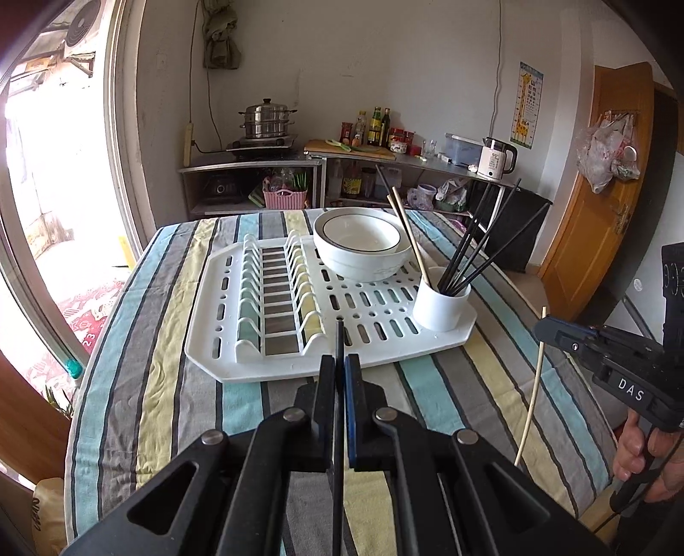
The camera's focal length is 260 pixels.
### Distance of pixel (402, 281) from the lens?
16.2 inches

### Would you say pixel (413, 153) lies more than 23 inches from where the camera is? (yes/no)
yes

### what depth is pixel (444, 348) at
11.9 inches

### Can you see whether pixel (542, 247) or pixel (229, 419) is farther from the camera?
pixel (542, 247)

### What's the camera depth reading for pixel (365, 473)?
7.8 inches

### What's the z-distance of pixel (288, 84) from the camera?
46.0 inches

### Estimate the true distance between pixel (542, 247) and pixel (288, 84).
86.7 inches

